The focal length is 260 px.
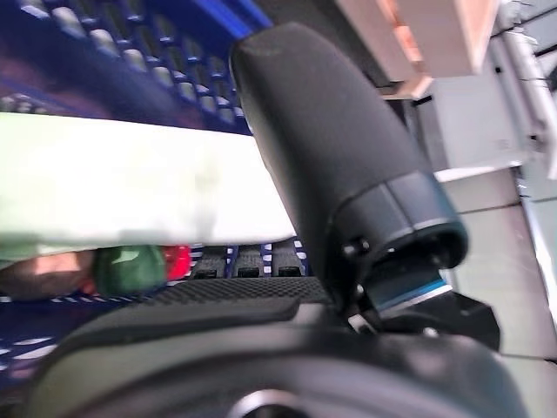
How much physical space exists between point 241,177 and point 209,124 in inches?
8.39

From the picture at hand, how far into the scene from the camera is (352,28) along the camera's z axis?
13.80 inches

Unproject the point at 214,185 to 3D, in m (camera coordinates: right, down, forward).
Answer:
(-0.038, -0.011, 0.164)

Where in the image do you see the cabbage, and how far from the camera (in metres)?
(131, 192), 0.153 metres

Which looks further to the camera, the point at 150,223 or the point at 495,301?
the point at 495,301

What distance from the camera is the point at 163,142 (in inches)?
6.45

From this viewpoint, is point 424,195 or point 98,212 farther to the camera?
point 98,212

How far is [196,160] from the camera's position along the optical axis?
0.544ft

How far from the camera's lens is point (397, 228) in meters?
0.051

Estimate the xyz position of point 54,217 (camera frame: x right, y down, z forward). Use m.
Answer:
(-0.117, 0.007, 0.140)

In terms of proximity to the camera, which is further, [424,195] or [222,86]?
[222,86]

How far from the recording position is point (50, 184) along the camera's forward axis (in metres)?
0.141

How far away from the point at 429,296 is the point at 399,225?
18 millimetres

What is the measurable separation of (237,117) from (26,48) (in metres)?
0.209

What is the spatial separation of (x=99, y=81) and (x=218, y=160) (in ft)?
0.692

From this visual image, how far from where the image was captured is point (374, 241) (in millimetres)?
52

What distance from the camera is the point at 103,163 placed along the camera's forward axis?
0.152 metres

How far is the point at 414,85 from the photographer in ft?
1.387
